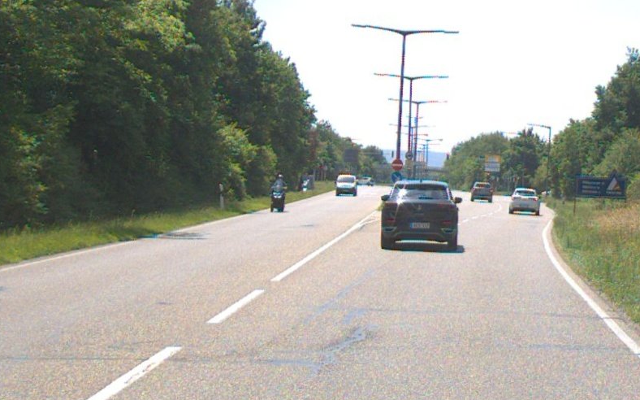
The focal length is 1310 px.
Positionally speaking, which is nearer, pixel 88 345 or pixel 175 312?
pixel 88 345

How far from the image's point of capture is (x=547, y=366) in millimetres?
10971

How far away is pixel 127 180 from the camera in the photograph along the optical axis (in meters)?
53.4

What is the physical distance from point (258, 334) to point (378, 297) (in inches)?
180

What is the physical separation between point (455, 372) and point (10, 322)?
5.64m

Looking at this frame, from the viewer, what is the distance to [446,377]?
10.4 meters

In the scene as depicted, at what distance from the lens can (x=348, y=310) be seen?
15557 millimetres

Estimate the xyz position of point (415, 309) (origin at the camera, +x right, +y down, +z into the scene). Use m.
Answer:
(1.16, 1.26, 15.91)

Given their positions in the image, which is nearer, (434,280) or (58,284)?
(58,284)

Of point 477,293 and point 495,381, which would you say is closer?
point 495,381

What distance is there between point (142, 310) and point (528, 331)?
454cm

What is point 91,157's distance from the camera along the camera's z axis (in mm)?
49537

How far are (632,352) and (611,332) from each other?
1.69 m

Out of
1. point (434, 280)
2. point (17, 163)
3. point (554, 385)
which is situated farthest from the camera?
point (17, 163)

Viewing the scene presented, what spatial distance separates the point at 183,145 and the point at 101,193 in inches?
974

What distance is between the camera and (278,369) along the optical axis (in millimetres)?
10740

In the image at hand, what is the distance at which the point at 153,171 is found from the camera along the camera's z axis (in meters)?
57.4

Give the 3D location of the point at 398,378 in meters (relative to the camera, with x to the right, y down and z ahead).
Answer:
(0.62, 1.34, 10.38)

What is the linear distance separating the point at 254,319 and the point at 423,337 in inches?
90.0

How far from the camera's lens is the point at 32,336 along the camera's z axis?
12.9 meters

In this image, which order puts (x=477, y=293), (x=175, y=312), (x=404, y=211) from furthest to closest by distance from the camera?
(x=404, y=211)
(x=477, y=293)
(x=175, y=312)

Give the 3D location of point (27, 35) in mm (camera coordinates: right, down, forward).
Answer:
(-7566, -4101, 35255)

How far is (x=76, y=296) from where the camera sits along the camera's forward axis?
17.2 metres
